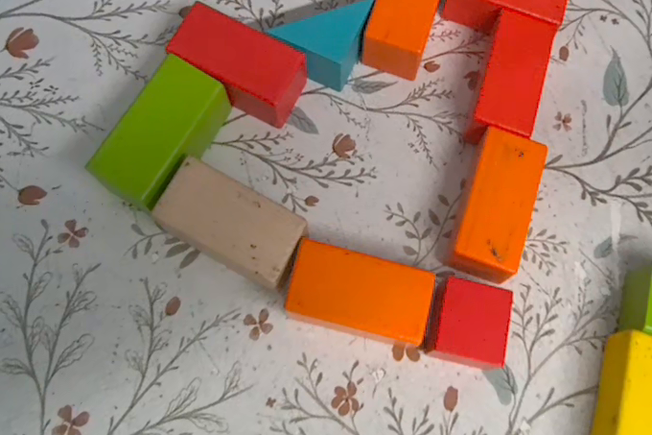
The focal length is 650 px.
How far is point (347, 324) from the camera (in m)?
0.264
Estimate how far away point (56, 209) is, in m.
0.294
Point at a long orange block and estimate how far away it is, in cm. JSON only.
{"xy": [500, 195], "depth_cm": 28.9}
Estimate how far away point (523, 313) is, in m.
0.302
